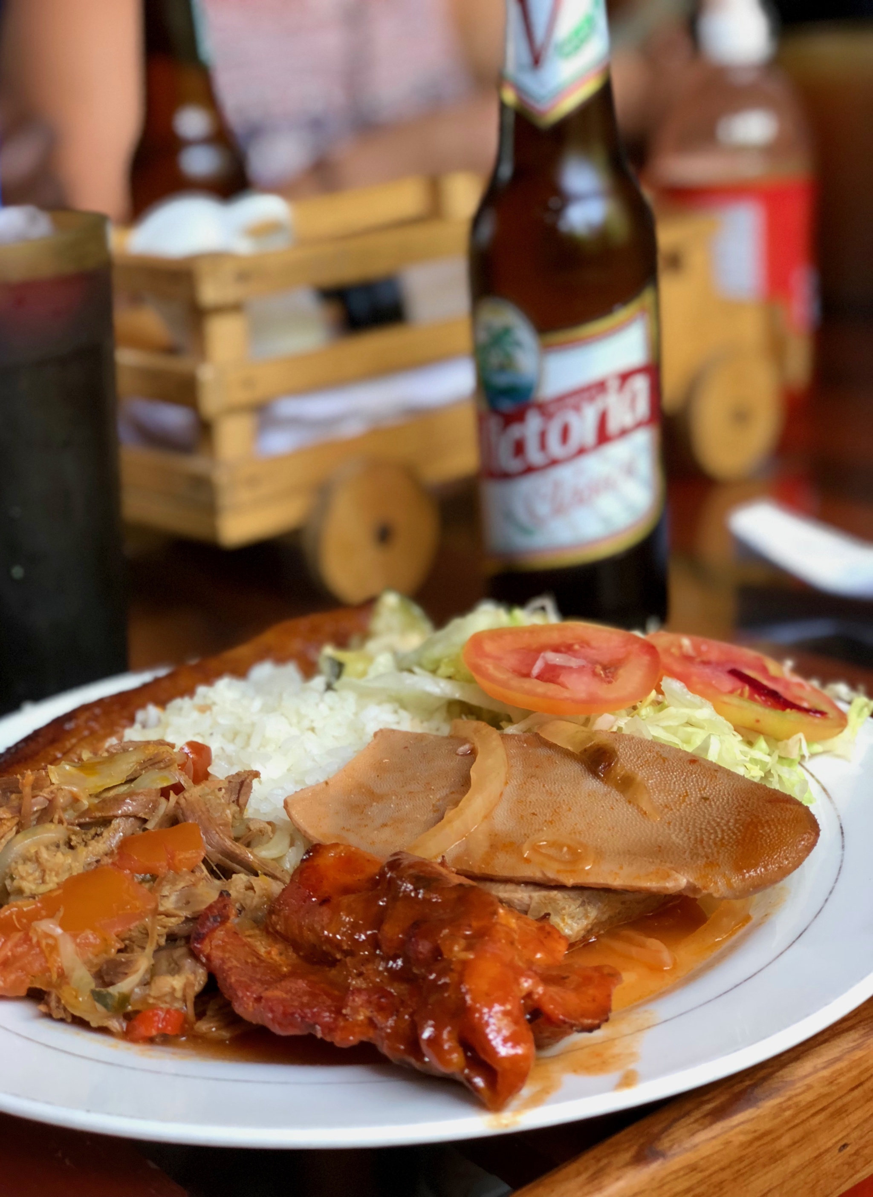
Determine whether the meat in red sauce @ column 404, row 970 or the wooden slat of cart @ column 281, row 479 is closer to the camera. The meat in red sauce
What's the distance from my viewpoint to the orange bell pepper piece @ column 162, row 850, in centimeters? Approximately 51.5 cm
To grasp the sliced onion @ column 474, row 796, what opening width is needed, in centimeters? Approximately 0.8 cm
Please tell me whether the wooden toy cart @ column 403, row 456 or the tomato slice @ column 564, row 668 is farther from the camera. The wooden toy cart
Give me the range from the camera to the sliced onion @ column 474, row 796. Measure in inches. Approximately 20.4 in
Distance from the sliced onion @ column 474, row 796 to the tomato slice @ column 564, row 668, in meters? Approximately 0.083 m
